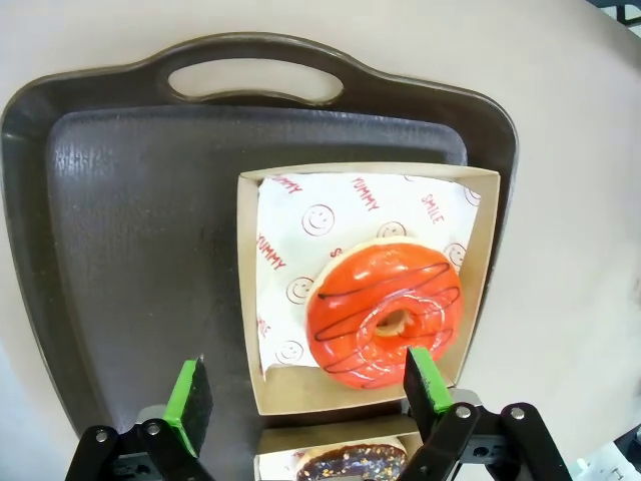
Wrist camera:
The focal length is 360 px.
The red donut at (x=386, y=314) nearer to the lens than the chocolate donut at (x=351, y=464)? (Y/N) Y
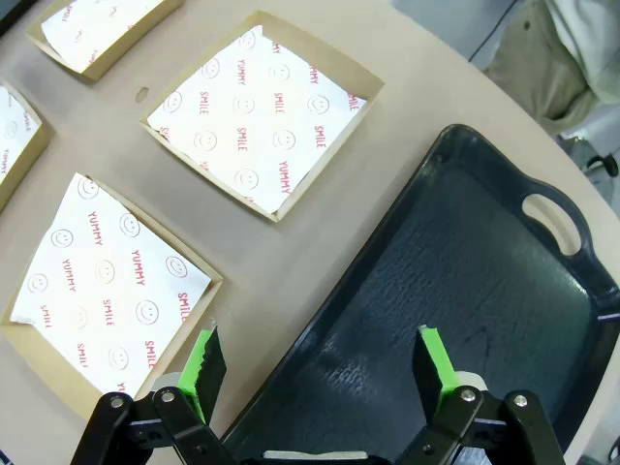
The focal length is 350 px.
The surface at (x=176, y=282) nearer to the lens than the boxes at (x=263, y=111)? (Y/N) Y
